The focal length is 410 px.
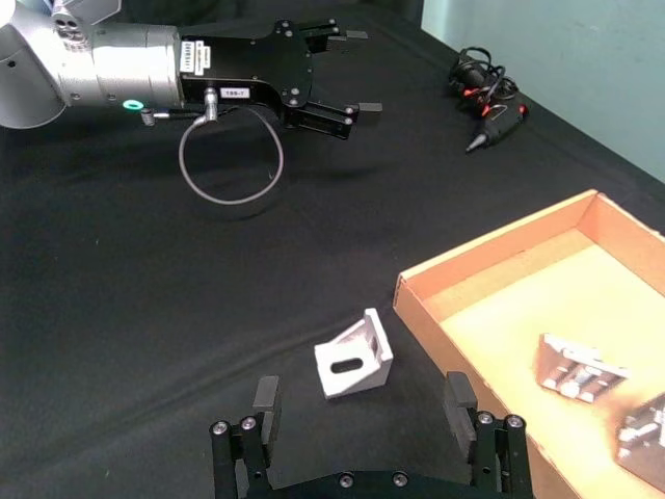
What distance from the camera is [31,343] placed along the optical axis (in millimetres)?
277

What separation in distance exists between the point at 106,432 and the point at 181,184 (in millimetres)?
227

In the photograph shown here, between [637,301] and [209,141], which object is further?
[209,141]

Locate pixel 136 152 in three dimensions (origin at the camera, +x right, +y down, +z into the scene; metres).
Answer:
(-0.201, -0.101, 0.420)

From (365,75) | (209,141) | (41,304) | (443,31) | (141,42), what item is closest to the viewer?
(141,42)

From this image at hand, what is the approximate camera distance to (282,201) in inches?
14.92

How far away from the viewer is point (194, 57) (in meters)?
0.293

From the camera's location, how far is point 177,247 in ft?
1.107

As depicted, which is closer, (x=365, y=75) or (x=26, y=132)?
(x=26, y=132)

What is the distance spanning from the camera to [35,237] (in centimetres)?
34.0

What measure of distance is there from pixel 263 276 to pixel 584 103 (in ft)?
2.397

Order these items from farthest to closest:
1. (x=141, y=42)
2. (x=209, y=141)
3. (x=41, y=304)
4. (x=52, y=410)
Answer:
(x=209, y=141) → (x=41, y=304) → (x=141, y=42) → (x=52, y=410)

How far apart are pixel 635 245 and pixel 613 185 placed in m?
0.113

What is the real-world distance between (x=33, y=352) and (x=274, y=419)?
0.222 m

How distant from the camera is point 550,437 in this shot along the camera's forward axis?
0.245 m

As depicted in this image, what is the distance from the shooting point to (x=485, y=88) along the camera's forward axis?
17.99 inches

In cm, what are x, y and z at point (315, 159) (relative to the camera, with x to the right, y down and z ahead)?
(-1.7, -9.4, 42.3)

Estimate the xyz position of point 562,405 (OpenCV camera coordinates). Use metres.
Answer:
(0.147, 0.099, 0.258)

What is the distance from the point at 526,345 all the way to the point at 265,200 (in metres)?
0.247

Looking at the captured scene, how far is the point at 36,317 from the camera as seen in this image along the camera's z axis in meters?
0.291

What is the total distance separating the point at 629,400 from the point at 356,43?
33.0 cm

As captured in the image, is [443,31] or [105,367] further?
[443,31]

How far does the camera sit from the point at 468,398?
145mm
